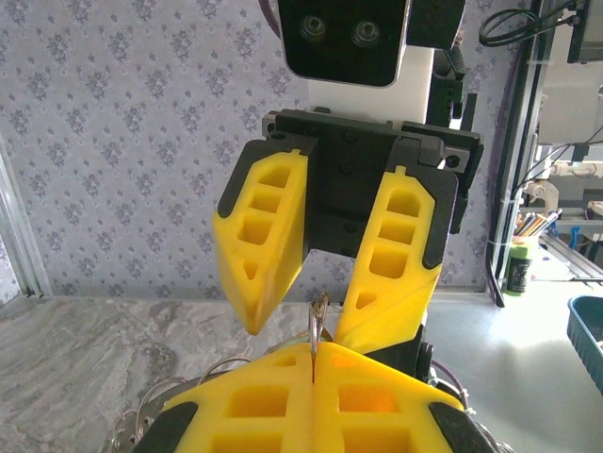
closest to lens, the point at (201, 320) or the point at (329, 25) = The point at (329, 25).
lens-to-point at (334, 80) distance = 0.139m.
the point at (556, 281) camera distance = 0.802m.
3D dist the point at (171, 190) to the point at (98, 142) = 0.167m.
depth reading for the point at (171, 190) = 0.763m.
